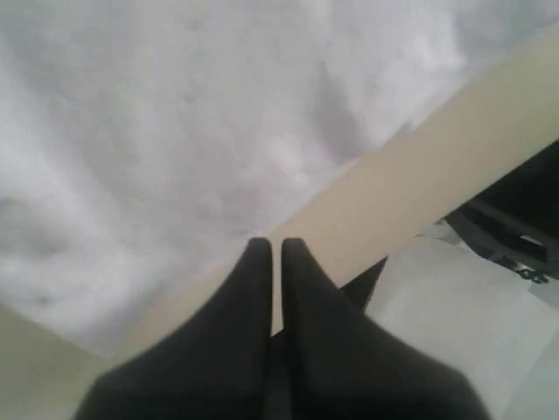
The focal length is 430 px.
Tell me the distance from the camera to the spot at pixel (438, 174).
16.9 centimetres
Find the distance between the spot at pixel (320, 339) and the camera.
6.9 centimetres
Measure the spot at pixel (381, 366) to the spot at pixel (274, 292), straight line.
12.1 centimetres
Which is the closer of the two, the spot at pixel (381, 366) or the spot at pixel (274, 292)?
the spot at pixel (381, 366)
